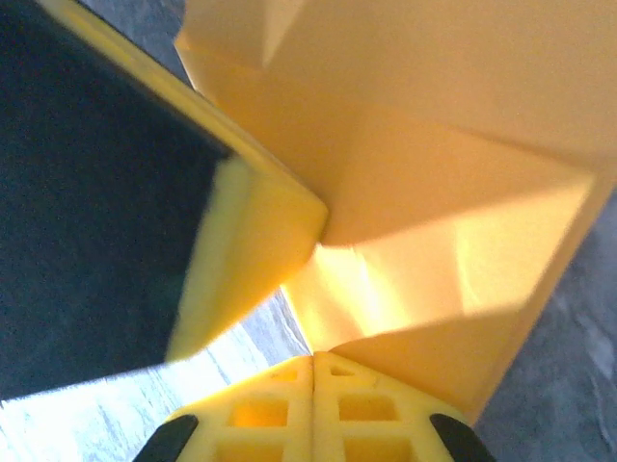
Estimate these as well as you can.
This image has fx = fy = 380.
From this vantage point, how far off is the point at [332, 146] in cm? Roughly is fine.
8cm.
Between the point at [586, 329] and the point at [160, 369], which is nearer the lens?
That's the point at [586, 329].
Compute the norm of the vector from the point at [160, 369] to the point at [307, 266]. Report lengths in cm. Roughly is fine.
Straight line: 9cm.
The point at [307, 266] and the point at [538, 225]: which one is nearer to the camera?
The point at [538, 225] is the nearer one.
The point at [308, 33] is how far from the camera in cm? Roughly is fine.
Estimated at 8cm.
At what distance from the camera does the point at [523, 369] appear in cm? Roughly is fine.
Looks like 7cm.
